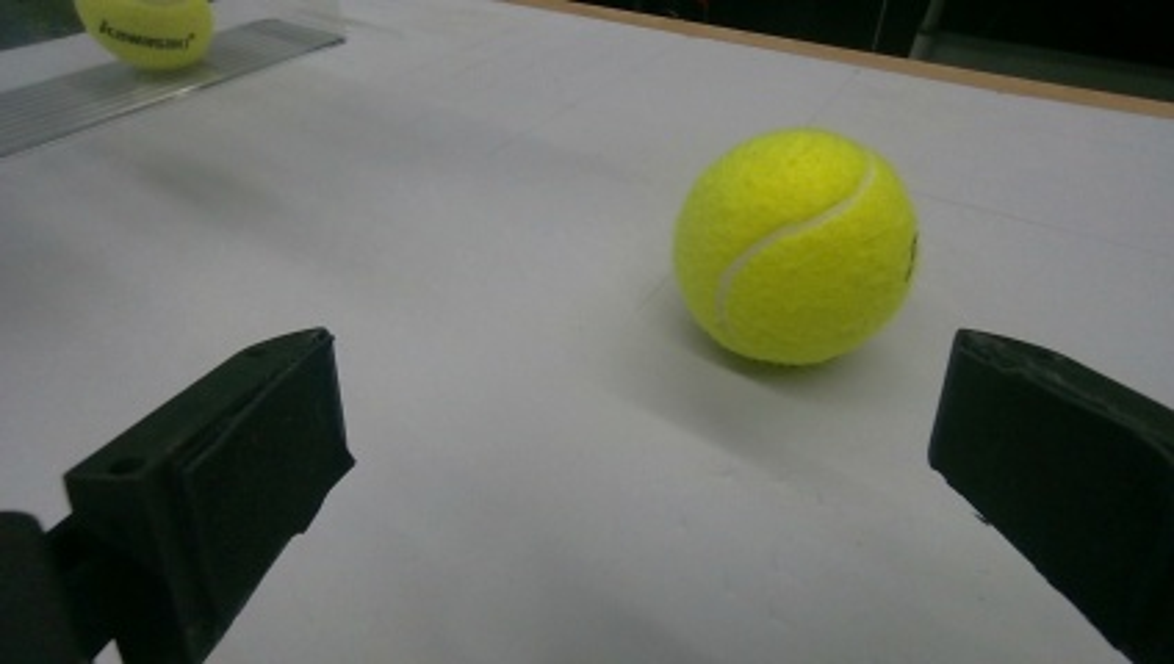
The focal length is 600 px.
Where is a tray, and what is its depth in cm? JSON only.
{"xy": [167, 76], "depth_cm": 36.8}
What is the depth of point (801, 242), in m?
0.142
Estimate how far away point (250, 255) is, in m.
0.230
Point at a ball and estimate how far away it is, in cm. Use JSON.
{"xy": [793, 247], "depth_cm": 14.3}
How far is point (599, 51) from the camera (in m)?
0.402
